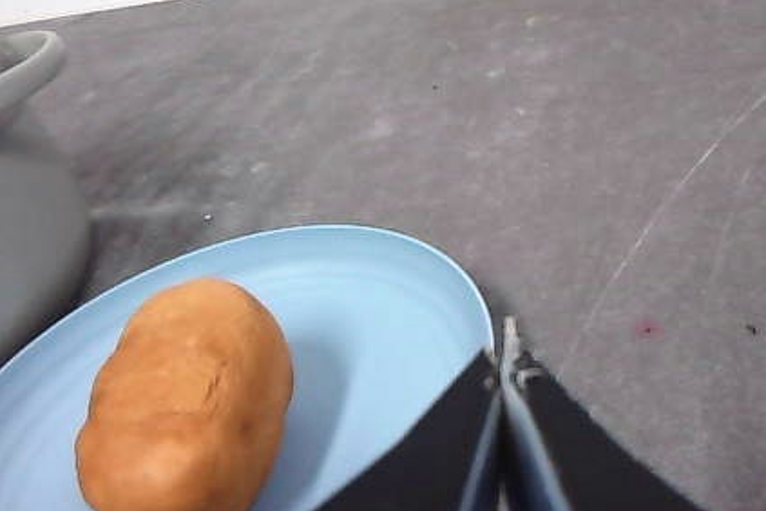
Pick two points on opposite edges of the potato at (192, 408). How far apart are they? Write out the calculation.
Real size ≈ 5.9 cm
Edge pixels: (97, 379), (280, 436)
Size in pixels = √((280 − 97)² + (436 − 379)²) = 192 px
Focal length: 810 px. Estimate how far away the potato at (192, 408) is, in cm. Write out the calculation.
Distance from the camera = focal length × real size ÷ size in pixels = 810 × 5.9 ÷ 192 = 24.9 cm
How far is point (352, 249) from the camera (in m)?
0.359
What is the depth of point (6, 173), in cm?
32.9
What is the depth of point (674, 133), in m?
0.427
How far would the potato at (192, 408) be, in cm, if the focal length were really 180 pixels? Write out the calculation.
Distance from the camera = focal length × real size ÷ size in pixels = 180 × 5.9 ÷ 192 = 5.5 cm
